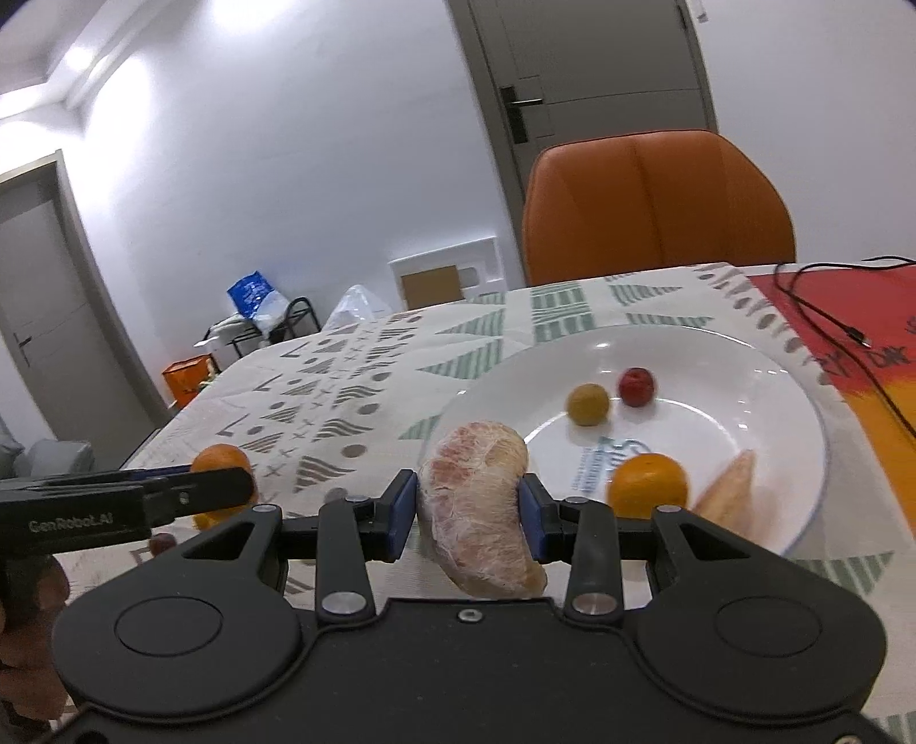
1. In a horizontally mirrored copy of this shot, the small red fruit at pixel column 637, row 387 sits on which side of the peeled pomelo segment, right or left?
Left.
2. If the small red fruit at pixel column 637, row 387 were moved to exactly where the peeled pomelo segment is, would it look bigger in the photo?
Yes.
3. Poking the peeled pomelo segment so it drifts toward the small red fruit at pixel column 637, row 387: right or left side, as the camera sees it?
Left.
